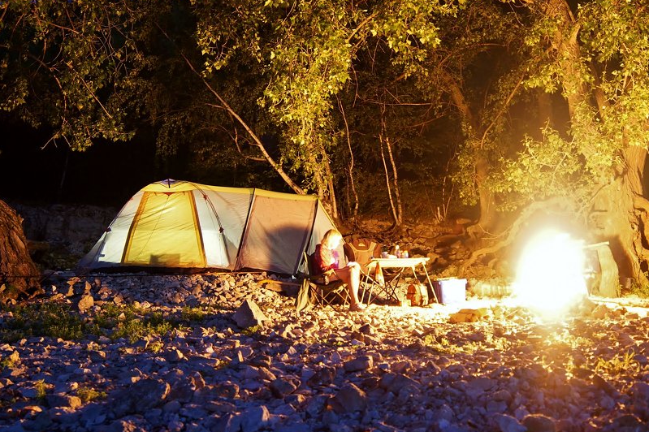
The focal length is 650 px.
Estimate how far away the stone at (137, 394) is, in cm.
412.9
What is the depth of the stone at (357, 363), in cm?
502.7
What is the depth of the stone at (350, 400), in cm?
415.6
